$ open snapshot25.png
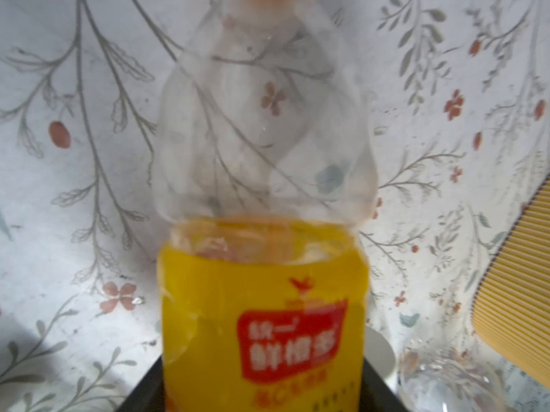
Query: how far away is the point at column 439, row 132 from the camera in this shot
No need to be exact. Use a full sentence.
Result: Looking through the camera, the point at column 439, row 132 is about 0.16 metres away.
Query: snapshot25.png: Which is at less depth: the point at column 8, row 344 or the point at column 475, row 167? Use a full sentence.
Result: Comparing how far the point at column 8, row 344 and the point at column 475, row 167 are from the camera, the nearer is the point at column 8, row 344.
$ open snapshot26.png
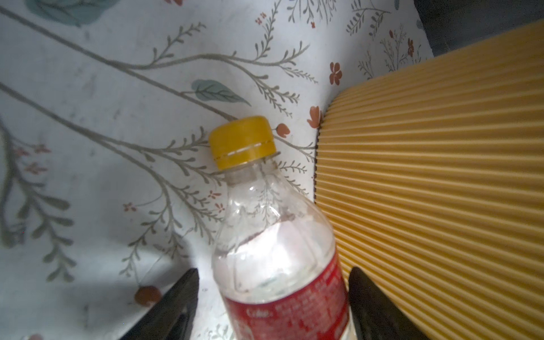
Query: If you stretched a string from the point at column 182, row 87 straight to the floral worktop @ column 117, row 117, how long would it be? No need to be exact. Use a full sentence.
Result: The point at column 182, row 87 and the floral worktop @ column 117, row 117 sit about 0.03 metres from each other.
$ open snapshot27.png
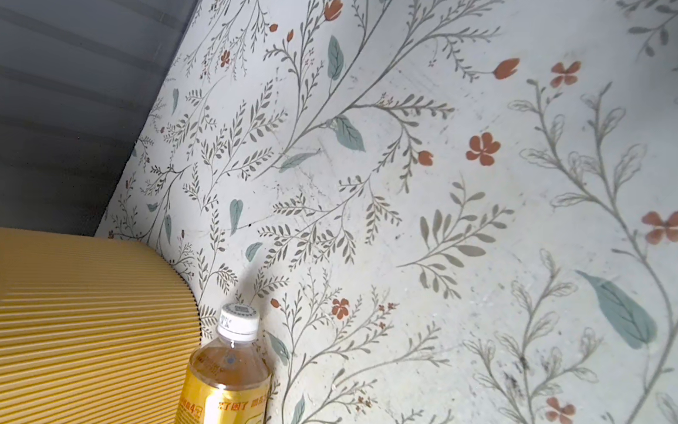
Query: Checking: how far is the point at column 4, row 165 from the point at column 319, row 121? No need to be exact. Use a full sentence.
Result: Between the point at column 4, row 165 and the point at column 319, row 121, the distance is 0.41 metres.
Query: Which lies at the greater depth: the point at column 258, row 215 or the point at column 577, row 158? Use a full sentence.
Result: Comparing the point at column 577, row 158 and the point at column 258, row 215, the more distant object is the point at column 258, row 215.
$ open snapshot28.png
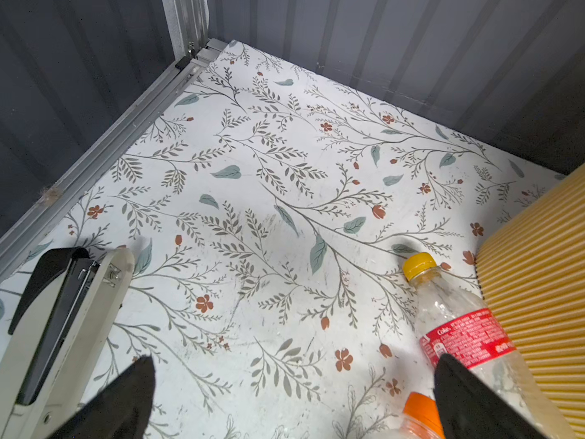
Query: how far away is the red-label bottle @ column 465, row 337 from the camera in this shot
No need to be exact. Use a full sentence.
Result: The red-label bottle @ column 465, row 337 has a depth from the camera of 0.21 metres.
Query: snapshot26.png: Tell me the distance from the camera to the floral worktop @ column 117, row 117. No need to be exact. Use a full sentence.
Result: From the look of it, the floral worktop @ column 117, row 117 is 0.08 metres from the camera.
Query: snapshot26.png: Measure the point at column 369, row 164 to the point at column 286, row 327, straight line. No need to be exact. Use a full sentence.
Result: The distance separating the point at column 369, row 164 and the point at column 286, row 327 is roughly 0.09 metres.
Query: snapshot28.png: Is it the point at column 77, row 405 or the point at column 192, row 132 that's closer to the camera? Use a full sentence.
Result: Between the point at column 77, row 405 and the point at column 192, row 132, the one closer to the camera is the point at column 77, row 405.
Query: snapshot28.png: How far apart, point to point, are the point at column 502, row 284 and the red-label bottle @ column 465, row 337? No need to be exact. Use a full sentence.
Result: The point at column 502, row 284 and the red-label bottle @ column 465, row 337 are 0.09 metres apart.
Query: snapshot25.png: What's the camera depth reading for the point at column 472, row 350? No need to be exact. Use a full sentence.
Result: From where the picture was taken, the point at column 472, row 350 is about 0.28 metres away.
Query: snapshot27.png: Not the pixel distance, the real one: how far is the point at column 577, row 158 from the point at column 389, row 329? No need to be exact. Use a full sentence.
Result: The 3D distance between the point at column 577, row 158 and the point at column 389, row 329 comes to 0.13 metres.
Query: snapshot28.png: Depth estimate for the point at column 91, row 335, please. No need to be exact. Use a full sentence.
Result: The image puts the point at column 91, row 335 at a depth of 0.22 metres.
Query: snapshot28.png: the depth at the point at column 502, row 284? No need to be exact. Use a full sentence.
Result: The point at column 502, row 284 is at a depth of 0.26 metres.
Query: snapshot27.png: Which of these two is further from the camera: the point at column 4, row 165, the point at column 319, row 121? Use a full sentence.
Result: For the point at column 4, row 165 versus the point at column 319, row 121, the deeper object is the point at column 4, row 165.
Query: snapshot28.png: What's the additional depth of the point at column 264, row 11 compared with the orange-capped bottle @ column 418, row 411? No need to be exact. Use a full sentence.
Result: Along the optical axis, the point at column 264, row 11 is offset behind the orange-capped bottle @ column 418, row 411 by 0.20 metres.
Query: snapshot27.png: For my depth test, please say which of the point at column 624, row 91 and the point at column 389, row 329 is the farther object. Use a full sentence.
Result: Of the pair the point at column 624, row 91 and the point at column 389, row 329, the one farther out is the point at column 389, row 329.
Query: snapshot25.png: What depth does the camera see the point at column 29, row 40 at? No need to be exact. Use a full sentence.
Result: The point at column 29, row 40 is at a depth of 0.07 metres.
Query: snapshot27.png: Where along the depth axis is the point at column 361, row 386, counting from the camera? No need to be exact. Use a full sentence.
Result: The point at column 361, row 386 has a depth from the camera of 0.26 metres.
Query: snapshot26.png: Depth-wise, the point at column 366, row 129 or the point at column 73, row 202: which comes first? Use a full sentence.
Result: Looking at the point at column 366, row 129 and the point at column 73, row 202, what sits nearer the lens is the point at column 73, row 202.
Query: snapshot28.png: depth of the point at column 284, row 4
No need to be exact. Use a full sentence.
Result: From the look of it, the point at column 284, row 4 is 0.38 metres from the camera.
